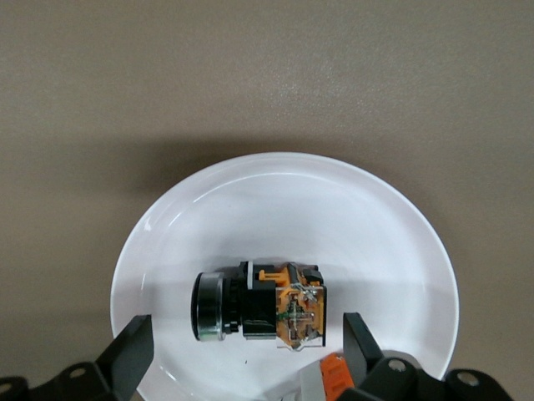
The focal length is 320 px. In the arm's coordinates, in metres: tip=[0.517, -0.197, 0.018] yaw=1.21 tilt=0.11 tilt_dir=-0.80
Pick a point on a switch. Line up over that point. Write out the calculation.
Switch: pixel (259, 311)
Going straight down, the gripper lands at: (247, 319)
Gap right in the picture ≈ 0.006 m
Gap up in the picture ≈ 0.008 m
Picture right, in the arm's axes = (cos(yaw), sin(yaw)) = (cos(1.21), sin(1.21)) = (0.353, 0.936)
Picture up, in the arm's axes = (-sin(yaw), cos(yaw)) = (-0.936, 0.353)
Move = gap right · picture right + gap up · picture up = 0.006 · (0.353, 0.936) + 0.008 · (-0.936, 0.353) = (-0.005, 0.008) m
Target = tip + move = (0.517, -0.197) + (-0.005, 0.008) = (0.512, -0.189) m
Distance to move = √((-0.005)² + 0.008²) = 0.009 m
Lined up before moving (within 0.02 m)? 0.009 < 0.02, so yes
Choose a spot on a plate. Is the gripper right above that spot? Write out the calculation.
Plate: pixel (292, 200)
Going straight down, the gripper lands at: (247, 319)
Gap right in the picture ≈ 0.022 m
Gap up in the picture ≈ 0.057 m
Picture right, in the arm's axes = (cos(yaw), sin(yaw)) = (cos(1.21), sin(1.21)) = (0.353, 0.936)
Picture up, in the arm's axes = (-sin(yaw), cos(yaw)) = (-0.936, 0.353)
Move = gap right · picture right + gap up · picture up = 0.022 · (0.353, 0.936) + 0.057 · (-0.936, 0.353) = (-0.046, 0.041) m
Target = tip + move = (0.517, -0.197) + (-0.046, 0.041) = (0.471, -0.156) m
Distance to move = √((-0.046)² + 0.041²) = 0.062 m
Lined up (within 0.02 m)? 0.062 ≥ 0.02, so no
